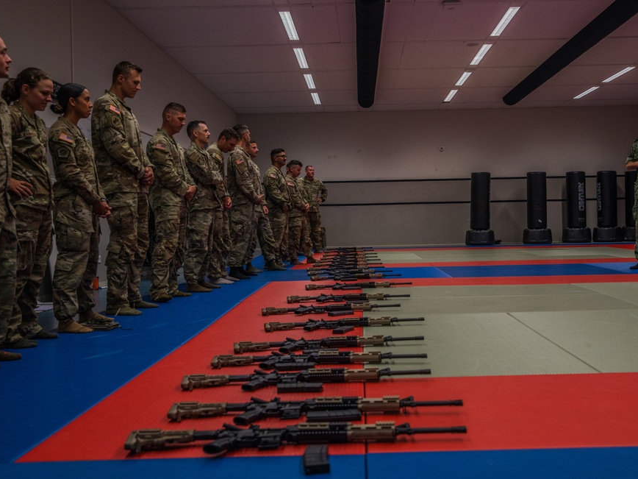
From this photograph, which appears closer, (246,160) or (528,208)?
(246,160)

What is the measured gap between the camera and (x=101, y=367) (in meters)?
2.92

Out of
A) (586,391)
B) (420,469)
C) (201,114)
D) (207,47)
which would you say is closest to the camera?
(420,469)

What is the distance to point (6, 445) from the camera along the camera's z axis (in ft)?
6.23

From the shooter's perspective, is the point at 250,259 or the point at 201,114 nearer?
the point at 250,259

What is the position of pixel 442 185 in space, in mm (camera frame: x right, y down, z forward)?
(3805, -1648, 15960)

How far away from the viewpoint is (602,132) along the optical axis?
1571 centimetres

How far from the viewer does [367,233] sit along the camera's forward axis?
1613 cm

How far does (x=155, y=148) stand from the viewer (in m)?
5.33

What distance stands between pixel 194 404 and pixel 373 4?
6.07 metres

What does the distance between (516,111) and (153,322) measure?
569 inches

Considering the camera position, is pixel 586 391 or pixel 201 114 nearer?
pixel 586 391

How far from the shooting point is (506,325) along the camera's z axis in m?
3.66

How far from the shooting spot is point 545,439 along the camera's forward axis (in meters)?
1.77

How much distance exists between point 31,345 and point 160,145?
2545mm

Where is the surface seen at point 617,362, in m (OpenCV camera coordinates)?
(1.56, 0.64, 2.68)

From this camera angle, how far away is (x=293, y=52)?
32.9 feet

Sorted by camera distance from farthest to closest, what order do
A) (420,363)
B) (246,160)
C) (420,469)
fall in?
(246,160) > (420,363) > (420,469)

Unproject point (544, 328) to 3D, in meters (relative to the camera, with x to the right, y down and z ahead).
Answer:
(1.54, 0.61, 3.53)

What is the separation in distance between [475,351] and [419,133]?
540 inches

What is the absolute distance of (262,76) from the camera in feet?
38.6

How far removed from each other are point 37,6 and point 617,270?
7.98 m

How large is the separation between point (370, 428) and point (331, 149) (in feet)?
48.1
